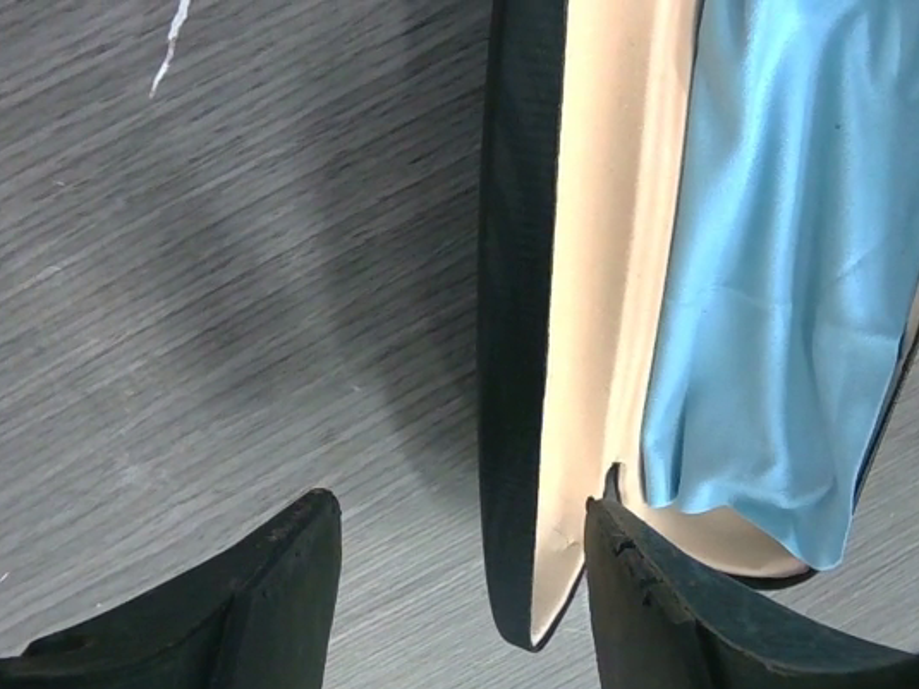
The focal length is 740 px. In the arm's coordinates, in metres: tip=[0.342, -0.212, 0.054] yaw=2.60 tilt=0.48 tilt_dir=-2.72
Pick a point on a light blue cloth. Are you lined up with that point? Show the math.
Light blue cloth: pixel (839, 81)
Going straight down, the gripper lands at: (417, 420)
Error right in the picture ≈ 0.077 m
Error up in the picture ≈ 0.077 m
Picture right, in the arm's axes = (cos(yaw), sin(yaw)) = (cos(2.60), sin(2.60)) = (-0.857, 0.516)
Picture up, in the arm's axes = (-sin(yaw), cos(yaw)) = (-0.516, -0.857)
Move = error right · picture right + error up · picture up = 0.077 · (-0.857, 0.516) + 0.077 · (-0.516, -0.857) = (-0.106, -0.026) m
New position = tip + move = (0.342, -0.212) + (-0.106, -0.026) = (0.236, -0.238) m
Distance to move = √((-0.106)² + (-0.026)²) = 0.109 m
Lined up (within 0.02 m)? 0.109 ≥ 0.02, so no
